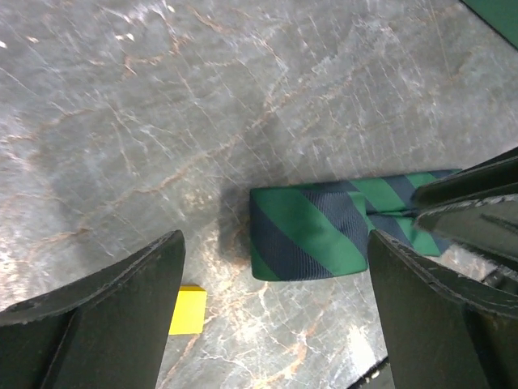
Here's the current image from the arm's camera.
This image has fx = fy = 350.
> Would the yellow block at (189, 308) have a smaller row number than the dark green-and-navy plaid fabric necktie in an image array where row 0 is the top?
No.
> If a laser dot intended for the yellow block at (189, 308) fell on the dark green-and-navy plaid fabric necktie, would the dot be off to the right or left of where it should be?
Right.
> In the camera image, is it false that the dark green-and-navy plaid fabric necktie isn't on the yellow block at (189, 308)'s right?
Yes.
